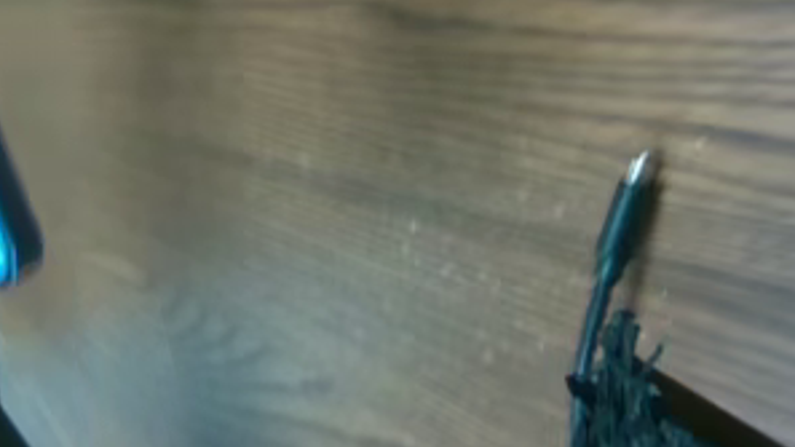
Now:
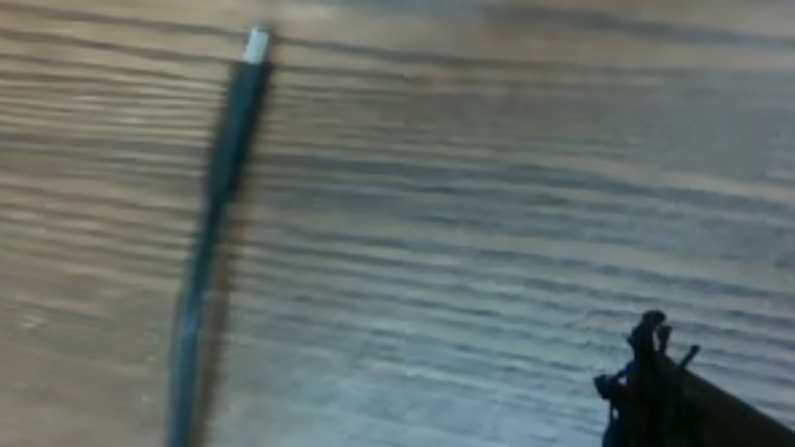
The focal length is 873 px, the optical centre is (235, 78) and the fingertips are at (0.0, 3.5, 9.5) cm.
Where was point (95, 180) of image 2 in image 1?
[531, 257]
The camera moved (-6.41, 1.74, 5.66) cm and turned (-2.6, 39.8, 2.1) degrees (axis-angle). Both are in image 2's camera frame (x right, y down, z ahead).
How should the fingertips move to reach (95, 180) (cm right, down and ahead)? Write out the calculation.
Match in image 1: (531, 257)
Lens distortion: small
Without the rotation = (531, 257) rotated by (2.6, -39.8, -2.1) degrees = (-95, 217)
Disparity in x = -95 - 95 = -190 px
Pixels from centre = -95 - 235 = -330 px
Depth = (focal length * move right - pixels from centre * move ahead) / disparity = (873 * (-6.41) - (-330) * 5.66) / (-190) = (-5595.93 - (-1867.8)) / (-190) = -3728.13 / (-190) = 19.6 cm
Right of the camera = (x - centre x) * depth / focal length = (95 - 235) * 19.6 / 873 = -3.1 cm
Down from the camera = (y - centre y) * depth / focal length = (180 - 78) * 19.6 / 873 = 2.3 cm
From the fingertips = (right, down, depth) - fingertips = (-3.1, 2.3, 19.6) - (0.0, 3.5, 9.5) = (-3.1, -1.2, 10.1) cm
Between the fingers? no
